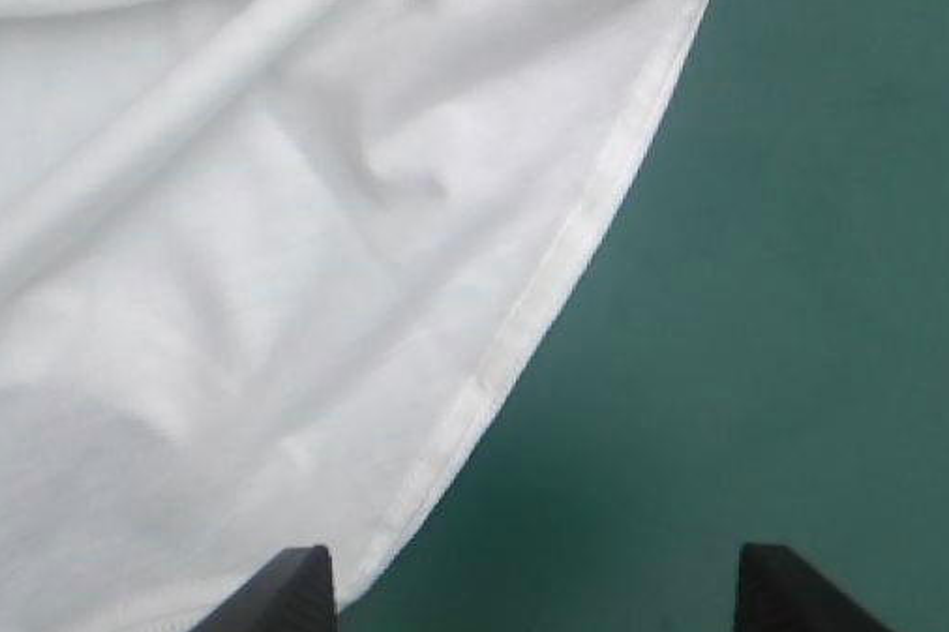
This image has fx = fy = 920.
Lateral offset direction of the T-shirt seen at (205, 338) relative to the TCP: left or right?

From what I can see, left.

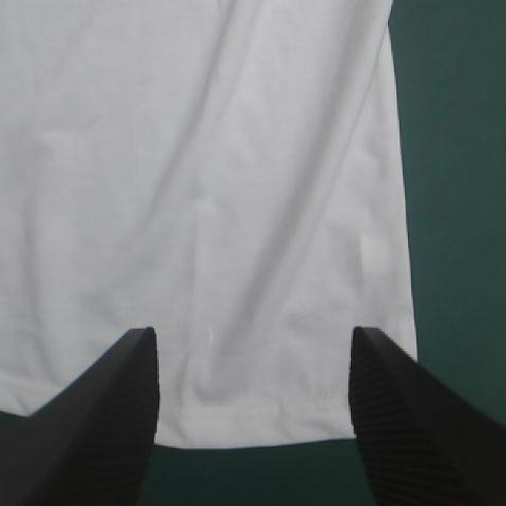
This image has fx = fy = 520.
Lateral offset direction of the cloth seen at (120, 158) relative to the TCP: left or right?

From what I can see, left.

